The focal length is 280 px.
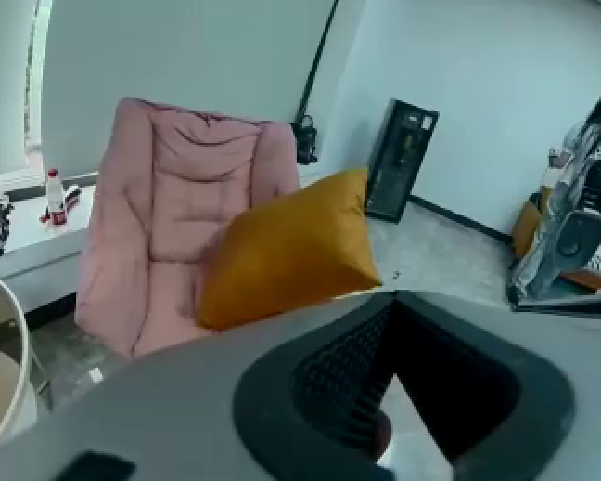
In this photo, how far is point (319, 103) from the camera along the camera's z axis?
6.555ft

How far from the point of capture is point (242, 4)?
1.152m

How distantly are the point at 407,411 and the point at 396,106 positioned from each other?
1.965 m

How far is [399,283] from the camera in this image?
1743 millimetres

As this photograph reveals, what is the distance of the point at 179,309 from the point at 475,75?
111.85 inches

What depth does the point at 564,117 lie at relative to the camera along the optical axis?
162.8cm

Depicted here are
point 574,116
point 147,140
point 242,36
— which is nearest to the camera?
point 147,140

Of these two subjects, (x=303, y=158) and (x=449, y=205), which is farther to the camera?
(x=449, y=205)

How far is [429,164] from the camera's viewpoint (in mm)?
2578

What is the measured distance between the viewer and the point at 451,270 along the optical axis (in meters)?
1.916

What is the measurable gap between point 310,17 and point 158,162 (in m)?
1.474

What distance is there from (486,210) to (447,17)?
6.768 feet

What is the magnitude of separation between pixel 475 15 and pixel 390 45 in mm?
934

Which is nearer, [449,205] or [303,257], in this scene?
[303,257]

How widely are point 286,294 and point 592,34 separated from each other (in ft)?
10.544

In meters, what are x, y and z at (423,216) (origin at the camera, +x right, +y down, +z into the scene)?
(1.221, -0.205, 2.625)

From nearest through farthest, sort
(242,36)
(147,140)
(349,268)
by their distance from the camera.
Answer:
(349,268), (147,140), (242,36)

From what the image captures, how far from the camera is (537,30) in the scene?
1431 millimetres

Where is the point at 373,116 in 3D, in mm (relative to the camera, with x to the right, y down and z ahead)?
(720, -1272, 2608)

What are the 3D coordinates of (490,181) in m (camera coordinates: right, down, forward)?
(1.861, -0.513, 2.293)

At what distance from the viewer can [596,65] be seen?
1235mm

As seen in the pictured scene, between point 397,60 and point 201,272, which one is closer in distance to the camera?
point 201,272

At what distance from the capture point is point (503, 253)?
2208 mm
